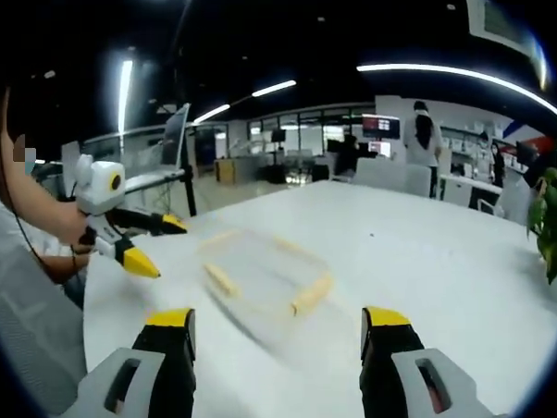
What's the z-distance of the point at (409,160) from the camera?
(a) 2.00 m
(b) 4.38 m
a
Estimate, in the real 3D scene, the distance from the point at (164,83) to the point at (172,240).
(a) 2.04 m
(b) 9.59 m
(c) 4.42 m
c
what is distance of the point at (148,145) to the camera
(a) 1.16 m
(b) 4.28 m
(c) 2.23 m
b
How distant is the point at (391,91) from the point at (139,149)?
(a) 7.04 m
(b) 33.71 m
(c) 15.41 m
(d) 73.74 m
a
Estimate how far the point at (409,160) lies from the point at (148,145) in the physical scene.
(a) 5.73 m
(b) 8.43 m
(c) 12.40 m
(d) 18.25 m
a
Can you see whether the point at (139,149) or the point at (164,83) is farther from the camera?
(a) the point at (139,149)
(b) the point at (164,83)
a
